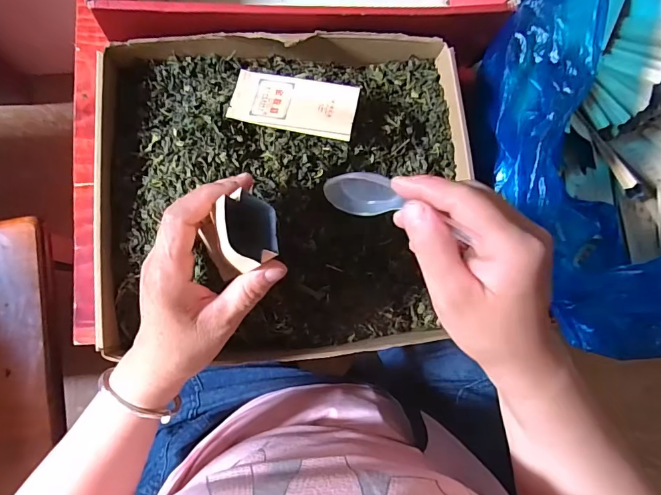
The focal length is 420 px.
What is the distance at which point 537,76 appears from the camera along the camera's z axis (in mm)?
381

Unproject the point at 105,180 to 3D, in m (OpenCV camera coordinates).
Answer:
(-0.192, -0.058, 0.343)

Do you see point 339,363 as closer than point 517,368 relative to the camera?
No

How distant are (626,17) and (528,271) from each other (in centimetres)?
37.6

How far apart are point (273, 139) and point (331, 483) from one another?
273 mm

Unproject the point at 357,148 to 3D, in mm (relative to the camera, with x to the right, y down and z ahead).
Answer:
(23, -89, 383)

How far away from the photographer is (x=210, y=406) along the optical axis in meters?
0.455

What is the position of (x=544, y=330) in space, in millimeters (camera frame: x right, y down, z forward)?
(123, 48, 256)

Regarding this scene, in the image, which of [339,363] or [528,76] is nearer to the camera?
[528,76]

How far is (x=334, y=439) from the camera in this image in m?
0.359

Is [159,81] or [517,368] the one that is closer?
[517,368]

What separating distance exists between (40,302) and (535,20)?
634 mm

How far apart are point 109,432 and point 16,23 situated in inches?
39.89

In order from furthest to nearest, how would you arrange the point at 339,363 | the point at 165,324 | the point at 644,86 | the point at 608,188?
the point at 339,363 > the point at 608,188 > the point at 644,86 > the point at 165,324

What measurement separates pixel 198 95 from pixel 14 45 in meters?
0.827

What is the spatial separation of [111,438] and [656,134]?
0.601 meters

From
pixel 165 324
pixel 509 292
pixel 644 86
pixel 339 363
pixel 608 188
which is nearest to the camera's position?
pixel 509 292

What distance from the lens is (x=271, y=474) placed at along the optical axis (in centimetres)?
28.6

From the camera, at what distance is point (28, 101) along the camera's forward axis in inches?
40.66

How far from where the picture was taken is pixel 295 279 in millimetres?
377

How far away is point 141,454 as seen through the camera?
30.9cm

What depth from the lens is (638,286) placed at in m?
0.378

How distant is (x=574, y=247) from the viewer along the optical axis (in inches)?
14.59
